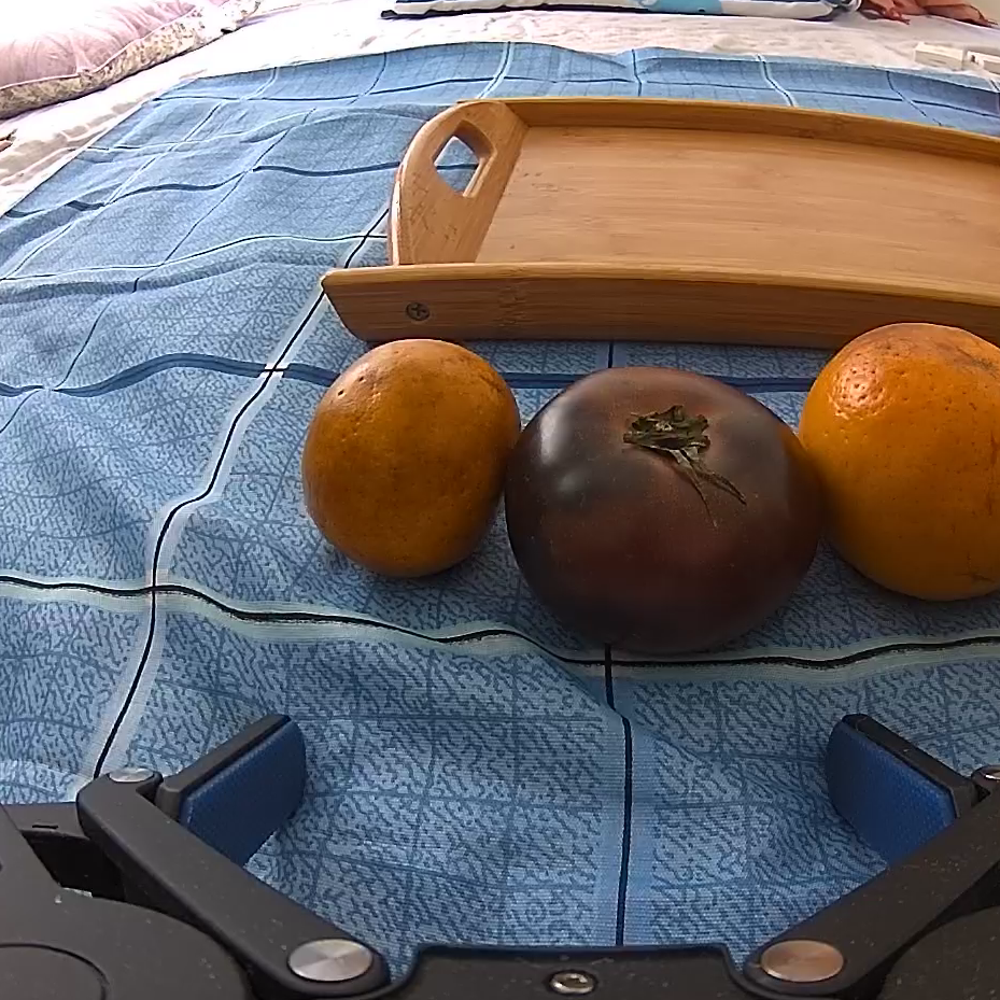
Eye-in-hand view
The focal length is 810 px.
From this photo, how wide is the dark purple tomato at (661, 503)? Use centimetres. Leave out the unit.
6.4
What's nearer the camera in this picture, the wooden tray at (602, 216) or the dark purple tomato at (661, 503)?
dark purple tomato
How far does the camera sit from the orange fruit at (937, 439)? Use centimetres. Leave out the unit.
15.1
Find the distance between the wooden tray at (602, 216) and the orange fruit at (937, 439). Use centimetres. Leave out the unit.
22.5
